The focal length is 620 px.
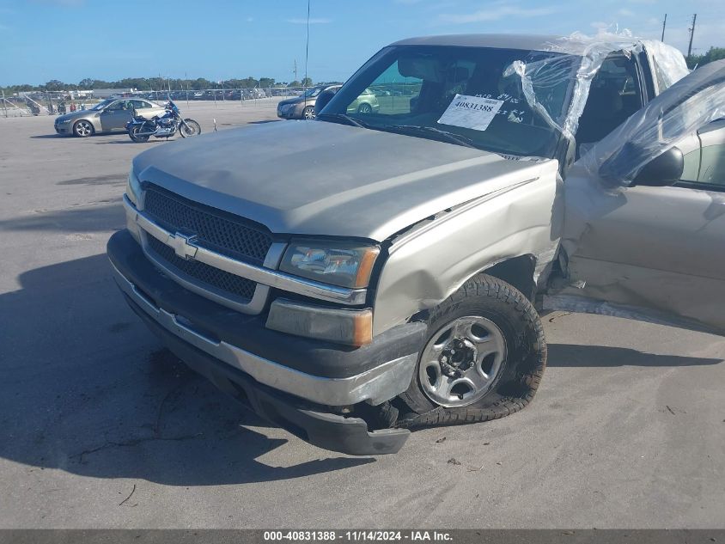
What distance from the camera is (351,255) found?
2.54 meters

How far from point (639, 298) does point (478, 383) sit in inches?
43.9

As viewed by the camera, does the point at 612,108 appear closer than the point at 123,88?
Yes

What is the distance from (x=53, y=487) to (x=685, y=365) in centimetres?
397

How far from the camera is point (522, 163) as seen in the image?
3354mm

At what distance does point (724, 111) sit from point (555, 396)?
192 centimetres

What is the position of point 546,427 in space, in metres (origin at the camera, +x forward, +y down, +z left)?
(3.53, 0.89, -1.05)

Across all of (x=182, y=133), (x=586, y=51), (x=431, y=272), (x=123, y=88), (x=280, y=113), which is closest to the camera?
(x=431, y=272)

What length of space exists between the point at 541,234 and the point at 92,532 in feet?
8.65

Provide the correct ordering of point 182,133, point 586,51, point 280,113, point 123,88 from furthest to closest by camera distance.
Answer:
point 123,88 > point 280,113 > point 182,133 > point 586,51

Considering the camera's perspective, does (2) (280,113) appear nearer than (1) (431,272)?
No

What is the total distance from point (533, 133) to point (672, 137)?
76cm

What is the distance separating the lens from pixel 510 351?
347 centimetres

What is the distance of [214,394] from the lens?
3775 millimetres

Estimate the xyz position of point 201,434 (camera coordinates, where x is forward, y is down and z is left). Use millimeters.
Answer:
(3369, 884, 877)

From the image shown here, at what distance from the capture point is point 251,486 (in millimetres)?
2990

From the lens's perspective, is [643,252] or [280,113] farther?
[280,113]

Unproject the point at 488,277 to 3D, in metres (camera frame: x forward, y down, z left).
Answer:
(3.24, 0.03, -0.66)

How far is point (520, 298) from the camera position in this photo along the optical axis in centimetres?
330

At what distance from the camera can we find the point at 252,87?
2282 inches

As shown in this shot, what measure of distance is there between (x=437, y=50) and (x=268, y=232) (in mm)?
2565

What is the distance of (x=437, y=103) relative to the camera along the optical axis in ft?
13.9

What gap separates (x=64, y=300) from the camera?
5135 millimetres
